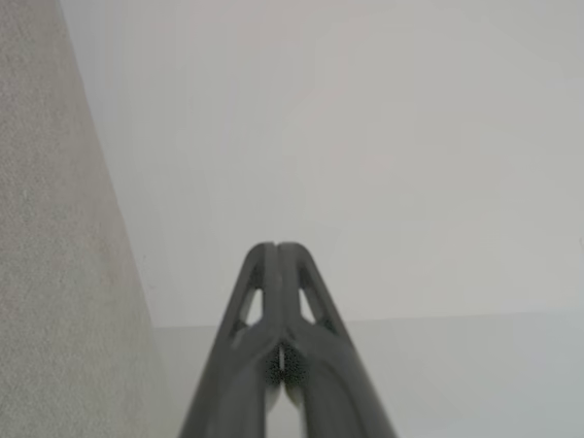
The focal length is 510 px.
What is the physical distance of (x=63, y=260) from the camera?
1.128ft

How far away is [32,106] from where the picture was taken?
0.304 m

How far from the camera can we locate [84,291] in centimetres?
38.4

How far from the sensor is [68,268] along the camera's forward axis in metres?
0.351

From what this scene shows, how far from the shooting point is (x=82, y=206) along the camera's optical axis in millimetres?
384

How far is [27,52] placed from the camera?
29.8 cm

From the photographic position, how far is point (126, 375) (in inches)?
19.43

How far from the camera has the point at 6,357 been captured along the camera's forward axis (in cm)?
26.8

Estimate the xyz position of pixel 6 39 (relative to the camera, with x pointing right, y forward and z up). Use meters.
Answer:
(-0.159, 0.273, 0.101)

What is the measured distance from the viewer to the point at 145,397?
57.2 cm

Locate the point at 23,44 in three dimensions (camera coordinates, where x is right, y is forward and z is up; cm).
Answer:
(-16.1, 29.3, 10.5)
